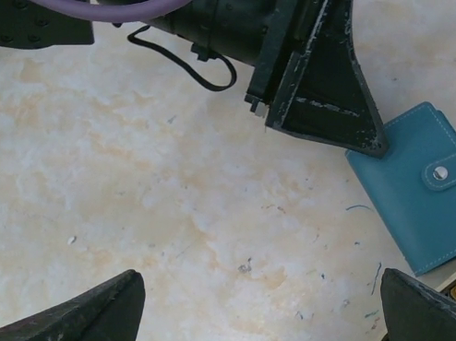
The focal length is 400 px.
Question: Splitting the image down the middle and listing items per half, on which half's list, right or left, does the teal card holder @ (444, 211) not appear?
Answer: Left.

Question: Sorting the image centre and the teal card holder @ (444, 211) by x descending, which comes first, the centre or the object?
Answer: The object.

